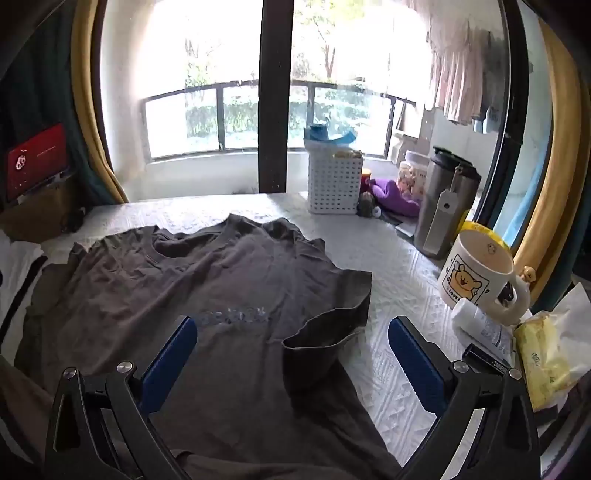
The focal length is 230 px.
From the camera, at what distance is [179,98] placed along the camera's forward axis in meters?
1.41

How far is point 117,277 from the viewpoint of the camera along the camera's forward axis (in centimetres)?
26.5

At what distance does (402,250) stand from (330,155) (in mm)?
201

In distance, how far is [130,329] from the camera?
0.665ft

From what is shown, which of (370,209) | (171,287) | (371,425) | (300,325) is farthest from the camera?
(370,209)

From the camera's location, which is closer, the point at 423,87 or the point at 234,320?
the point at 234,320

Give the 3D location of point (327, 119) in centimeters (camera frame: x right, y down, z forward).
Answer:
(28.8, -114.4, 167.7)

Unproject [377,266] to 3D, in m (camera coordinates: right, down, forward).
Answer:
(0.120, 0.018, 0.312)

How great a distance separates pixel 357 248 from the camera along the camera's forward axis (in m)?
0.34

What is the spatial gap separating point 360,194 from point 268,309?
0.31 metres

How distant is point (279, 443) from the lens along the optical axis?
0.439 ft

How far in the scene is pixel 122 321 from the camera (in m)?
0.21

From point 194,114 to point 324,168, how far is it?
178.7 cm

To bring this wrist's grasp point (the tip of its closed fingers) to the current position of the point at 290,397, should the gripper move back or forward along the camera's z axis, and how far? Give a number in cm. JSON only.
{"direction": "forward", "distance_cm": 3.7}

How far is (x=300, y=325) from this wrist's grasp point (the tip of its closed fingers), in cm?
10.0

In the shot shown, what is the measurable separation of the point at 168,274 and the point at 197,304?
7.8cm

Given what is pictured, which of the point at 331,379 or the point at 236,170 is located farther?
the point at 236,170

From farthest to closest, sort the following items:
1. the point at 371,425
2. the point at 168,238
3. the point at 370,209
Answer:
1. the point at 370,209
2. the point at 168,238
3. the point at 371,425

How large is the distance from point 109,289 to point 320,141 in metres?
0.41

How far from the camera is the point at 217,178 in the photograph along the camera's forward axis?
5.787 ft

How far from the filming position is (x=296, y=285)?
0.26 m

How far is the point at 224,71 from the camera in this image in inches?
51.03

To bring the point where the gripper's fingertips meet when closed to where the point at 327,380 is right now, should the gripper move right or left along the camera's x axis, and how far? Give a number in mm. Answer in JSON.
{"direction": "right", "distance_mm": 28}

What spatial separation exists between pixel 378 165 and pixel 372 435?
6.732ft

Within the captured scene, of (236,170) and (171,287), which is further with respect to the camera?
(236,170)

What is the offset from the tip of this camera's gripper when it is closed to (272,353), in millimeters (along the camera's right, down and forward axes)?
(-22, 58, 73)

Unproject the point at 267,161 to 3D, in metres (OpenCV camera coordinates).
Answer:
(-0.062, -0.218, 0.505)
